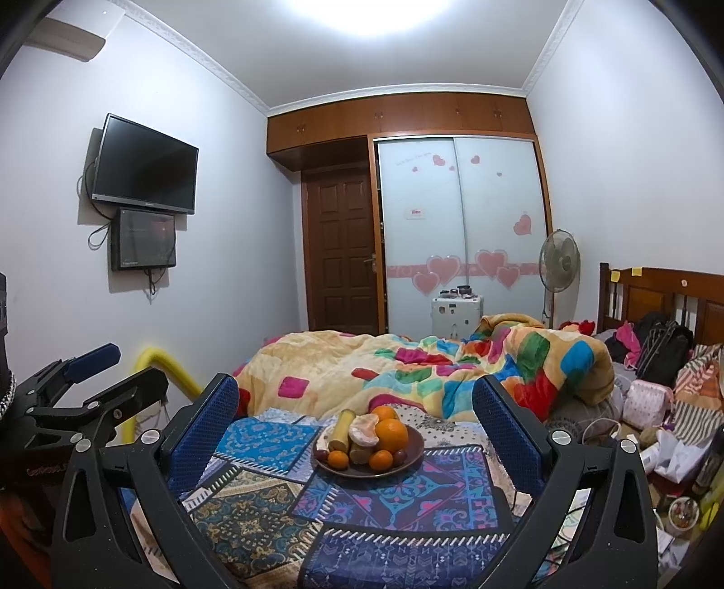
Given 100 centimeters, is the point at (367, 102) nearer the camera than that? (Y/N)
N

